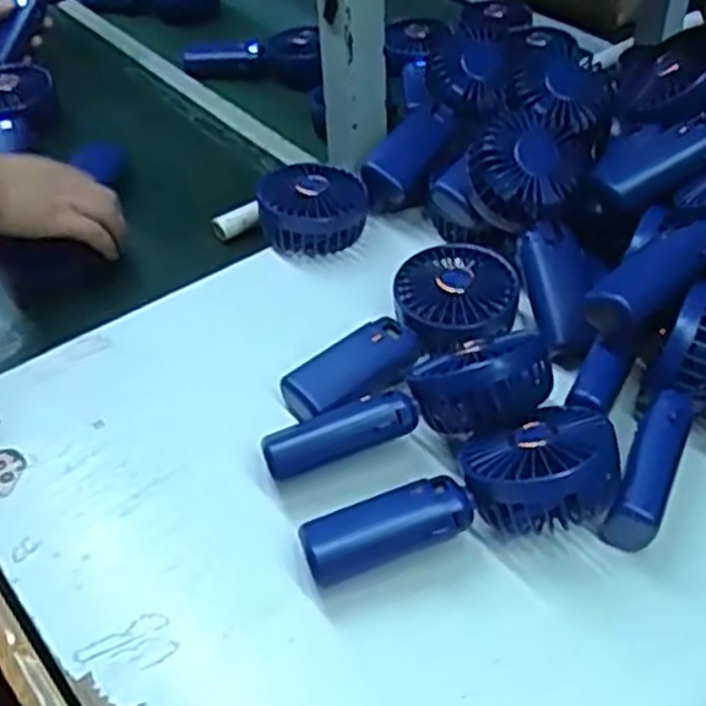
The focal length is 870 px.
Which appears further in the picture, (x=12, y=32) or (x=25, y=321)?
(x=12, y=32)

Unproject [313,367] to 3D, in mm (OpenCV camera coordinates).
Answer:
(-26, 9, 571)

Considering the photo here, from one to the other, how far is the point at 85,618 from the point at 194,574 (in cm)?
6.0

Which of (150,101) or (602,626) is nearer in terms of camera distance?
(602,626)

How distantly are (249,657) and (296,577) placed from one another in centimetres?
5.1

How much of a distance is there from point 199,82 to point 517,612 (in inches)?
30.50

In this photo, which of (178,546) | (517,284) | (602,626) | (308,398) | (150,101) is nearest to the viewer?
(602,626)

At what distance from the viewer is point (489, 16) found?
106.1cm

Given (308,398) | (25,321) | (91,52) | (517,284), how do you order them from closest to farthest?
(308,398) < (517,284) < (25,321) < (91,52)

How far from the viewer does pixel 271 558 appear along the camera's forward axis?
49.7cm

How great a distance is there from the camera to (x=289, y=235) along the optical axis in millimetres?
686

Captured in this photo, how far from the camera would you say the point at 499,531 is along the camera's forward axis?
1.637 ft

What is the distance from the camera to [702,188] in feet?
1.82

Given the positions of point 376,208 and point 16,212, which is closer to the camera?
point 16,212

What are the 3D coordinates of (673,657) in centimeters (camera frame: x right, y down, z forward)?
(16.3, 15.4, 43.4)

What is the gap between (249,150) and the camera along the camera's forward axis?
890 mm

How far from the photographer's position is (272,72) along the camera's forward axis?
102.7 centimetres

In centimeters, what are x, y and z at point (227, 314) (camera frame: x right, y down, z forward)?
(-9.5, -2.9, 66.0)

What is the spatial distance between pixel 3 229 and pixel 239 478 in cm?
27.9

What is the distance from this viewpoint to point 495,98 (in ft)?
2.39

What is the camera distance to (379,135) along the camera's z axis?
726 millimetres

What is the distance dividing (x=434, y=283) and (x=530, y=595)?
0.23 metres

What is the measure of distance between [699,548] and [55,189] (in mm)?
521
